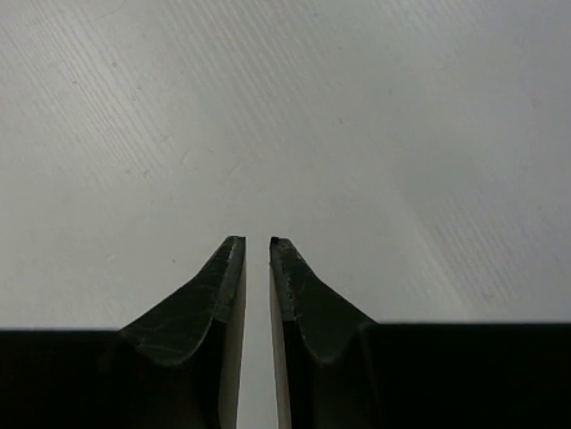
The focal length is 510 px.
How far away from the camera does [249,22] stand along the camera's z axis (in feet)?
0.75

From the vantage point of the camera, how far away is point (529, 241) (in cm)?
22.9

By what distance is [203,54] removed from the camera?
0.771 feet

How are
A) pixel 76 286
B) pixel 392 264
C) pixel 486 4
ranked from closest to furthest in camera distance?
1. pixel 486 4
2. pixel 392 264
3. pixel 76 286

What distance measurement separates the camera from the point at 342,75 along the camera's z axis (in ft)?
0.74

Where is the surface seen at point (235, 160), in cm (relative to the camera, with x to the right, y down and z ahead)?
(-2.4, -2.6, 24.3)

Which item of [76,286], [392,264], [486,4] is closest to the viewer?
[486,4]

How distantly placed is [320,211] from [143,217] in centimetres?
9.0

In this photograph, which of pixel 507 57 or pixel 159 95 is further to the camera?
pixel 159 95

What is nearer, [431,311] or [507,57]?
[507,57]

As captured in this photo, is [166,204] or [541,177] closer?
[541,177]

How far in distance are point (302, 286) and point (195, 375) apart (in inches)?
1.78

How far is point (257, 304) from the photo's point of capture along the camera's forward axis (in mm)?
256

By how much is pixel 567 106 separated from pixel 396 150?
0.07 meters

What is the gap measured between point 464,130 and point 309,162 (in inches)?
2.73

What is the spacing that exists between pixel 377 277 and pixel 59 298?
17.0 centimetres

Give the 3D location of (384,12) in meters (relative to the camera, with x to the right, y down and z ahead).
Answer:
(0.043, -0.089, 0.219)

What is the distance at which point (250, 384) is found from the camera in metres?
0.27

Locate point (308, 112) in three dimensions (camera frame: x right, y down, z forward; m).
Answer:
(0.011, -0.047, 0.233)

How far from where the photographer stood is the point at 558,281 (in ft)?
0.76

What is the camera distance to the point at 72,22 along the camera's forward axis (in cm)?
24.2

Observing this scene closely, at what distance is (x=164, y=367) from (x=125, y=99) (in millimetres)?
225

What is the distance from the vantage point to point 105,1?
237 mm
